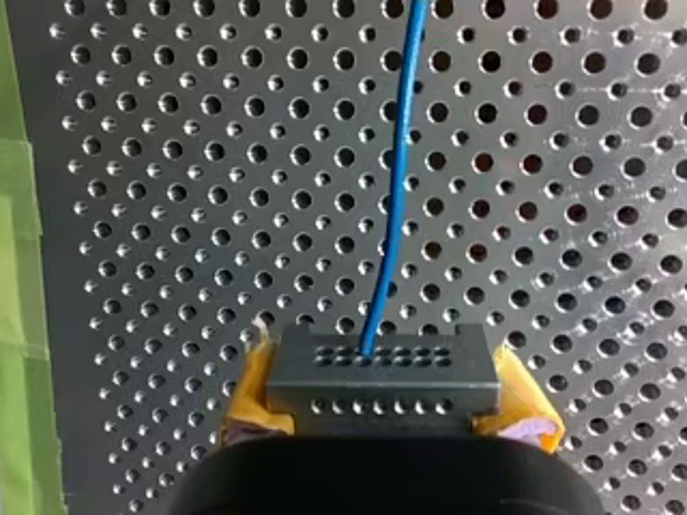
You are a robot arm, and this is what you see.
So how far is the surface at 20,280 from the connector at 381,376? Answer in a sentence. The distance separating the surface at 20,280 and the connector at 381,376 is roughly 28.4 cm.
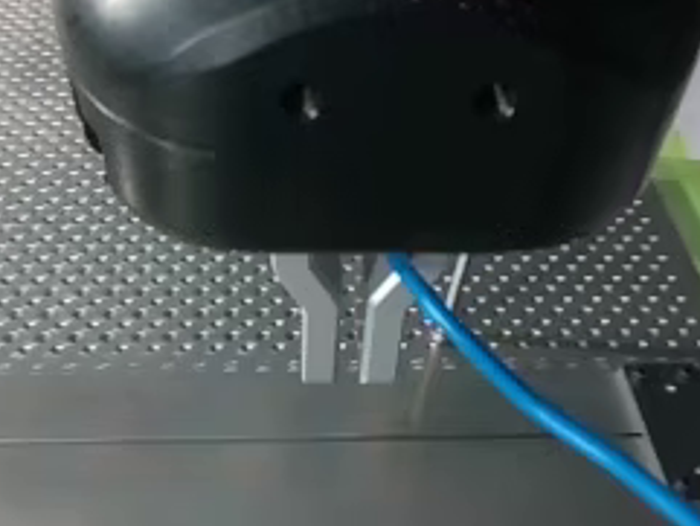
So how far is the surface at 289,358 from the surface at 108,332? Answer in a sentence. The distance separating the surface at 289,358 and the surface at 108,332 is roughly 11.7 cm.
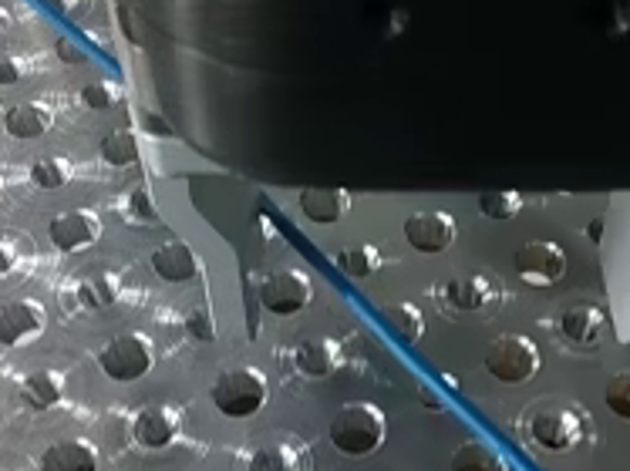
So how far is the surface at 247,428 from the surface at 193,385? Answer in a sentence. The distance separating the surface at 247,428 and the surface at 193,385 is roughly 1.2 cm.
